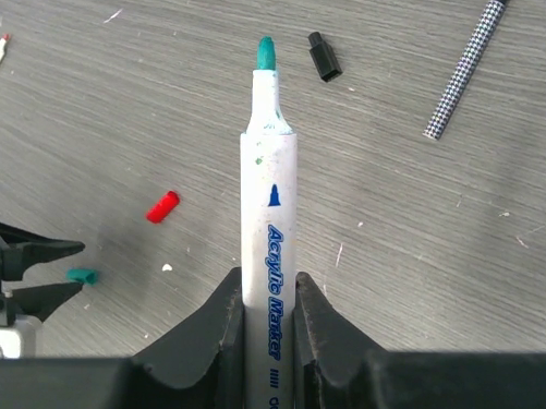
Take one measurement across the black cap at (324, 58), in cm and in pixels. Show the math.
Real span ≈ 3.6 cm
Edge pixels: (313, 32), (333, 79)
Apparent span = sqrt((333 - 313)^2 + (79 - 32)^2) = 51 px
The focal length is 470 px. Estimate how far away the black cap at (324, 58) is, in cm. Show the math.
Distance from the camera = focal length * real span / apparent span = 470 * 3.6 / 51 = 33.2 cm
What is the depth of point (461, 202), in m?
0.280
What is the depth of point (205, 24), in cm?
38.0
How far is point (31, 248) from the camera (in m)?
0.344
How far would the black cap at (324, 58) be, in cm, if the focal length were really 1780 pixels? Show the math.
Distance from the camera = focal length * real span / apparent span = 1780 * 3.6 / 51 = 125.6 cm
